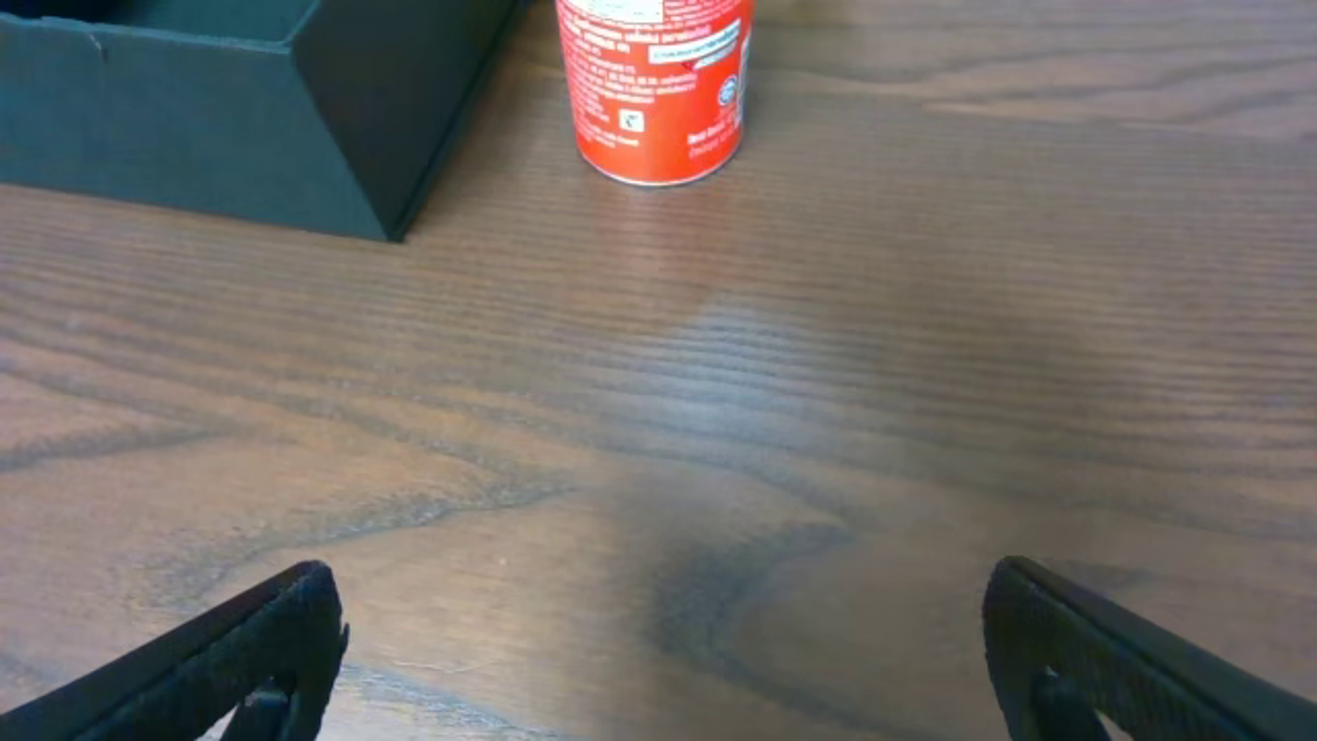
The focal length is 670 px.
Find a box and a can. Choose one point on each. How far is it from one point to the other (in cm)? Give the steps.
Box: pixel (250, 110), depth ≈ 19.3 cm
Can: pixel (655, 52), depth ≈ 20.3 cm
Difference across the image ≈ 12.0 cm
Depth difference = 20.3 - 19.3 = 1.0 cm
Straight-line distance = sqrt(difference across the image^2 + depth difference^2) = sqrt(12.0^2 + 1.0^2) = 12.0 cm
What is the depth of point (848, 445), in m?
0.20
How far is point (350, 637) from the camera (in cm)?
17.5
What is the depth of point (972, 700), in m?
0.16
